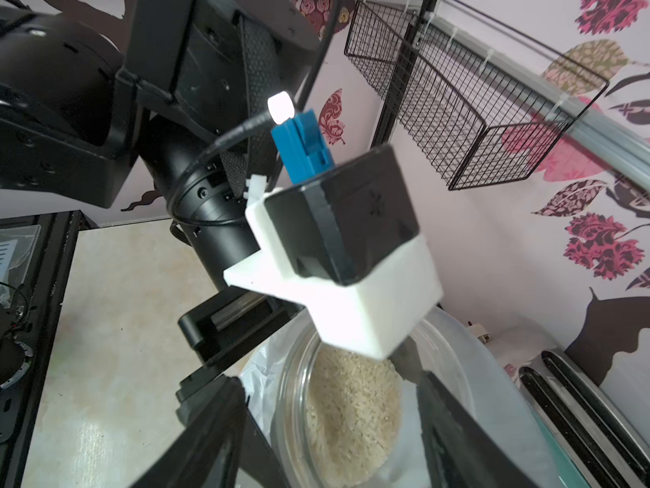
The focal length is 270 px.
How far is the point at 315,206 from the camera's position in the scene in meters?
0.069

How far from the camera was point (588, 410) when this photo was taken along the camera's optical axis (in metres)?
0.364

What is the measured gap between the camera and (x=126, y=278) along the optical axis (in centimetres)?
54.7

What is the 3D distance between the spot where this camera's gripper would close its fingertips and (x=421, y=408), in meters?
0.031

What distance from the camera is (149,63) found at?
0.364 ft

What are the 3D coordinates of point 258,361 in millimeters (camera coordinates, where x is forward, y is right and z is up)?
(221, -52, -87)

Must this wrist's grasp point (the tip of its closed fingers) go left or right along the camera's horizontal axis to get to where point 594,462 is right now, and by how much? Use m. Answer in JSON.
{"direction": "right", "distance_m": 0.316}

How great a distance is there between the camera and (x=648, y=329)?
348 millimetres

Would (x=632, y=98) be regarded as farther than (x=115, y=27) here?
No

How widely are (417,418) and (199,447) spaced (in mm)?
155

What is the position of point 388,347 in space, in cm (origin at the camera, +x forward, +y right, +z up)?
(7.2, 1.7, -2.5)

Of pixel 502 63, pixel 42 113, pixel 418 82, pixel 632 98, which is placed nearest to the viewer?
pixel 42 113

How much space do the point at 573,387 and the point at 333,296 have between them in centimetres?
49.3

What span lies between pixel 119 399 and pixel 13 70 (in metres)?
0.474

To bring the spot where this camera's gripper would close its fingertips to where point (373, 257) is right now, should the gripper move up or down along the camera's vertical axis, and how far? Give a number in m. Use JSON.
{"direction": "up", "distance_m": 0.044}

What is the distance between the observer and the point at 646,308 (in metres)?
0.345

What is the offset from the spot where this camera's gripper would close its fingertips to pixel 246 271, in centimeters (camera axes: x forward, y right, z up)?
(2.7, -3.8, 3.6)

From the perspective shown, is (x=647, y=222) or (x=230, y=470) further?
(x=647, y=222)

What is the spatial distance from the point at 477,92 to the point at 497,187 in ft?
0.519

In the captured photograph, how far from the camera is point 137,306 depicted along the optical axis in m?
0.520

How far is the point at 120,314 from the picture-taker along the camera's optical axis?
1.668 feet

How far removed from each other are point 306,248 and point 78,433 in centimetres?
54.1

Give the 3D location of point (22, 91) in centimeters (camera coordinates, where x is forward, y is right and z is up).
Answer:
(11.2, -12.4, 5.8)

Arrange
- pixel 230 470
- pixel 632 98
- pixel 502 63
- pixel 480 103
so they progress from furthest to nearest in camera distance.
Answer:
pixel 480 103, pixel 502 63, pixel 632 98, pixel 230 470

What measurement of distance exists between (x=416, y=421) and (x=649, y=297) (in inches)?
15.46

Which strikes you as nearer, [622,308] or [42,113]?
[42,113]

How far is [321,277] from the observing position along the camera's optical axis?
81 millimetres
